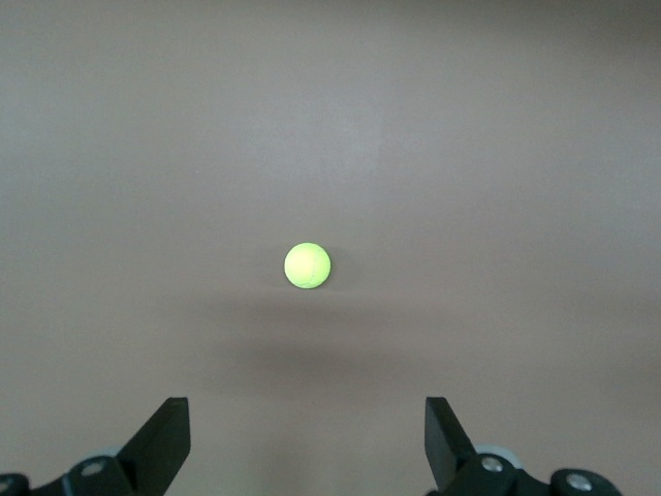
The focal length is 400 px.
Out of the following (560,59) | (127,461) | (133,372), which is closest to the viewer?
(127,461)

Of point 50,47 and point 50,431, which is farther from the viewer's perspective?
point 50,431

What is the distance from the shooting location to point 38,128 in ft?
1.957

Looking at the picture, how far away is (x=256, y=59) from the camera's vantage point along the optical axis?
58.5 cm

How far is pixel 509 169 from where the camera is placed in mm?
598

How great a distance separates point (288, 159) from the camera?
1.967 feet

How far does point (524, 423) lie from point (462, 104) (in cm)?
50.8

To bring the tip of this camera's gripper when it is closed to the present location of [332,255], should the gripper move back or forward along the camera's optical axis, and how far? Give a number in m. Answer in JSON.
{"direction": "forward", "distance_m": 0.449}

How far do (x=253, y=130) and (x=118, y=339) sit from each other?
0.389 m

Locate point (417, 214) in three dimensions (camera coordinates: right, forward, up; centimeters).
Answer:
(12.7, 60.6, 5.8)

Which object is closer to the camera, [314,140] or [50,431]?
[314,140]

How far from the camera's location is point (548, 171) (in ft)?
1.962

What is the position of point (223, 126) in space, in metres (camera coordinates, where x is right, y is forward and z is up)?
(-0.164, 0.595, 0.188)

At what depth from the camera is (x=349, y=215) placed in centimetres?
60.7

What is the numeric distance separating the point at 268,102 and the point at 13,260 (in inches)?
18.29

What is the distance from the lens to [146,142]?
598 millimetres

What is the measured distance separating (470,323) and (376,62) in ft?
1.376

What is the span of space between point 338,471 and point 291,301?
0.958 ft

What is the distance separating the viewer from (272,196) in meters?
0.605

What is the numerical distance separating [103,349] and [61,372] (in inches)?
3.15

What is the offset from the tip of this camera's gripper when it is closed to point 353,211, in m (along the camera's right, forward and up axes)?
(0.041, 0.442, 0.125)

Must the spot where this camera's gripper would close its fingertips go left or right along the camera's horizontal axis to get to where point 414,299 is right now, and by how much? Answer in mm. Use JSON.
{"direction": "right", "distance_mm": 135}

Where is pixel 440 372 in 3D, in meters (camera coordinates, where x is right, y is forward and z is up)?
(0.169, 0.630, -0.189)

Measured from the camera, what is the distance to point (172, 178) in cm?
60.3

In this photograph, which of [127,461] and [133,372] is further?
[133,372]

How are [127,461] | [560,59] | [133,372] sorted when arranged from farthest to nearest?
[133,372]
[560,59]
[127,461]

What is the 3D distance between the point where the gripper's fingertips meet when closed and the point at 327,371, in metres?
0.484
